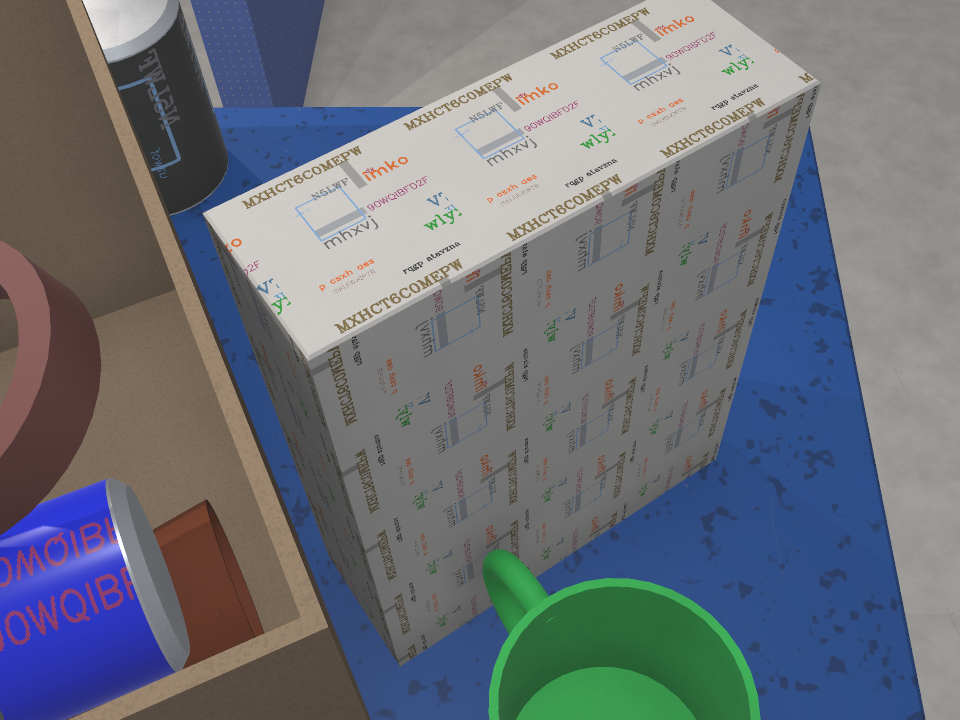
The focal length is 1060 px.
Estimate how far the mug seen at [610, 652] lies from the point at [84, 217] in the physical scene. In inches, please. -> around 11.8 inches
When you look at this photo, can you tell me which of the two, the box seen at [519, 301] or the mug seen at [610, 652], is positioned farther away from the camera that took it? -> the mug
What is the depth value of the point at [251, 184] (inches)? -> around 23.0 inches
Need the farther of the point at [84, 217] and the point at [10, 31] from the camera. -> the point at [84, 217]
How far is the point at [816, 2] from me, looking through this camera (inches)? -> around 79.2 inches
